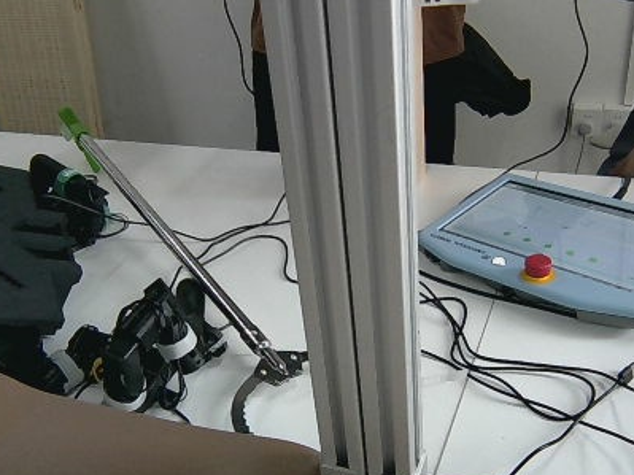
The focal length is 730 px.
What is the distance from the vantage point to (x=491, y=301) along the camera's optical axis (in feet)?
2.725

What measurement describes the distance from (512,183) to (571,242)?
6.71 inches

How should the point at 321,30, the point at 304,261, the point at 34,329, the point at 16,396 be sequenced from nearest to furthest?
the point at 321,30, the point at 304,261, the point at 16,396, the point at 34,329

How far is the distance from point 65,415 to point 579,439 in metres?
0.440

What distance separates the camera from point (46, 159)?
3.381ft

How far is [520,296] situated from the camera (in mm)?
829

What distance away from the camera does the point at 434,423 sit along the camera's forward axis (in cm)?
67.4

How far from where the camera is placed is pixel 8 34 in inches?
100.10

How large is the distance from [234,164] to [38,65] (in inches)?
63.96

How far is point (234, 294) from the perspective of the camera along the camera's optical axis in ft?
2.949

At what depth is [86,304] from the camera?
0.913 metres

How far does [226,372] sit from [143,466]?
0.794 feet

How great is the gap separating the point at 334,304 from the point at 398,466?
126 millimetres

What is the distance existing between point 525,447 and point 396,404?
0.267 meters

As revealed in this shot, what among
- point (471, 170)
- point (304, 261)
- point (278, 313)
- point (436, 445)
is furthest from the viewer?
point (471, 170)

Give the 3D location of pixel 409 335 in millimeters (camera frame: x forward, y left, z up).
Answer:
(402, -51, -55)

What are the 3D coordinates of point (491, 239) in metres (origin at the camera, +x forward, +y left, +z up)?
(0.887, -0.212, -0.002)

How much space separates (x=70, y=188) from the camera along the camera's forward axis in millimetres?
1002

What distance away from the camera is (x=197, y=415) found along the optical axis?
2.351 ft

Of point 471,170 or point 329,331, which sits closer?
point 329,331

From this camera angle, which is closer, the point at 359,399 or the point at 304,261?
the point at 304,261

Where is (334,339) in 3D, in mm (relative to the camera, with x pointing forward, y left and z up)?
(422, -10, -59)

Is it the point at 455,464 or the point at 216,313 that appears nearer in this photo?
the point at 455,464
